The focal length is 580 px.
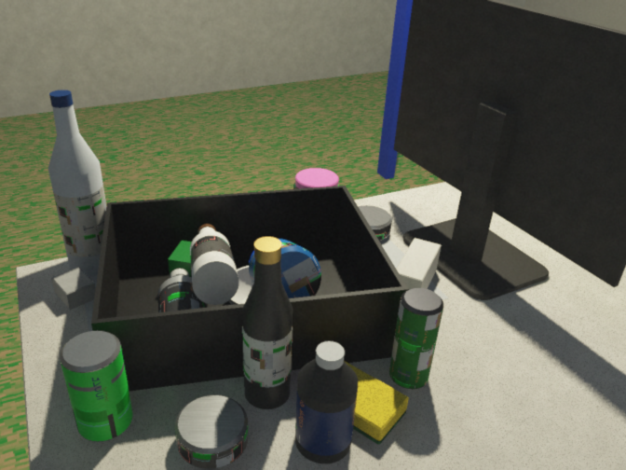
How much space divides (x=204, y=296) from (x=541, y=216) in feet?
1.71

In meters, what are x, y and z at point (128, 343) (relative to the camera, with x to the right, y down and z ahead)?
(-0.228, 0.134, 0.706)

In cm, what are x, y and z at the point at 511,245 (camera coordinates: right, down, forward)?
(36.2, 2.0, 107.7)

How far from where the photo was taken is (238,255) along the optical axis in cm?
102.1

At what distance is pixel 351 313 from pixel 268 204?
0.30 m

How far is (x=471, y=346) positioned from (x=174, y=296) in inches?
17.13

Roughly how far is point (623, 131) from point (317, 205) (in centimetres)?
47.1

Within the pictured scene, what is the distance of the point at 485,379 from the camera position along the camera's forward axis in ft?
2.63

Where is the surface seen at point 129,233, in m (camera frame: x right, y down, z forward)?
(-0.307, -0.002, 0.954)

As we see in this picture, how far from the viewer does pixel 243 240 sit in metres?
1.01

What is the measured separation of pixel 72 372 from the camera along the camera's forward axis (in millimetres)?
616

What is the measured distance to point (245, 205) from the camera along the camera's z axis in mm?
978

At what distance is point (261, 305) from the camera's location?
657 millimetres

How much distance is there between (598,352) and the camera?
860mm

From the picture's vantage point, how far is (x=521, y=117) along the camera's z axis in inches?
34.84

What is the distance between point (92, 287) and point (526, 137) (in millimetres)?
701

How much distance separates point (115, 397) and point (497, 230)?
784mm

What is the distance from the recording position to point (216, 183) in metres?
2.76

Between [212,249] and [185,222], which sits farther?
[185,222]
